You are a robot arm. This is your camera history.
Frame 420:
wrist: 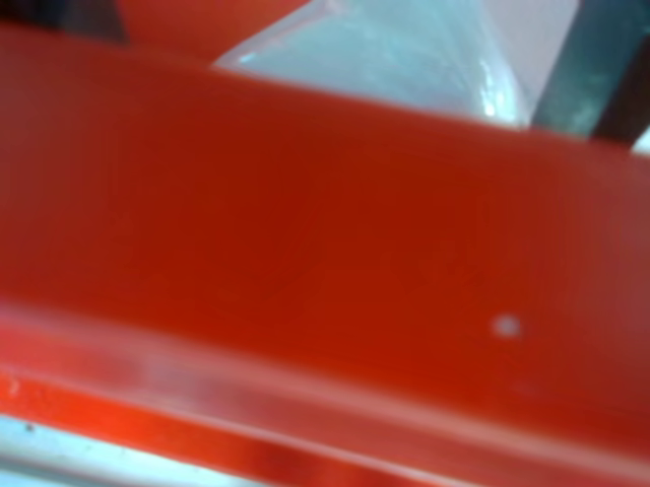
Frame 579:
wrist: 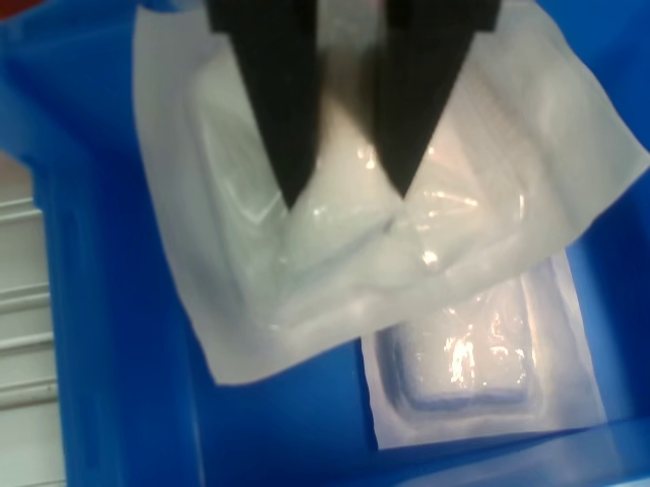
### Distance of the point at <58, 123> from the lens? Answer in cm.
~19.5 cm.

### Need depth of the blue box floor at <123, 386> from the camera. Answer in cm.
~20.4 cm.

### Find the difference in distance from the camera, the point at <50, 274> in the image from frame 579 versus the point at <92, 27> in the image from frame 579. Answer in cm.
~3.3 cm.

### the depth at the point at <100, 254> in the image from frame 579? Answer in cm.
~20.7 cm.

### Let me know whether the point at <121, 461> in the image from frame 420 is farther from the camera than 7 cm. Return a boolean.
True

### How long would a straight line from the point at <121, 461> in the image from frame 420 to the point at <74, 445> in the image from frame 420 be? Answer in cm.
~0.8 cm.

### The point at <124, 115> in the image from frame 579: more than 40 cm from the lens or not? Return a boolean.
False

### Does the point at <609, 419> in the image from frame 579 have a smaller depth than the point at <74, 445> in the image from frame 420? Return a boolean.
False

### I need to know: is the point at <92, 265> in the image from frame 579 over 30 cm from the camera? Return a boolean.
False

